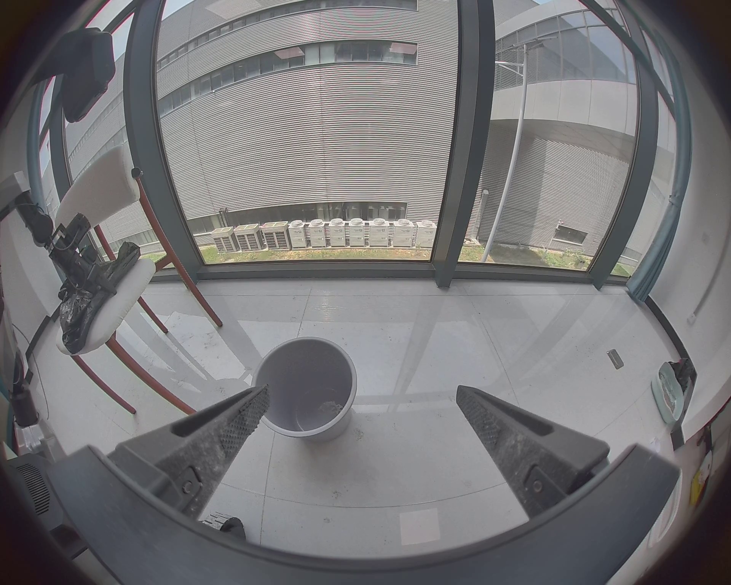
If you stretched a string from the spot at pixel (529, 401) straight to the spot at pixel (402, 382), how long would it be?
19.6 cm
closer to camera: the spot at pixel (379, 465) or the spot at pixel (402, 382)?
The spot at pixel (379, 465)
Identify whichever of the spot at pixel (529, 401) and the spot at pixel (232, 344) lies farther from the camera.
The spot at pixel (232, 344)
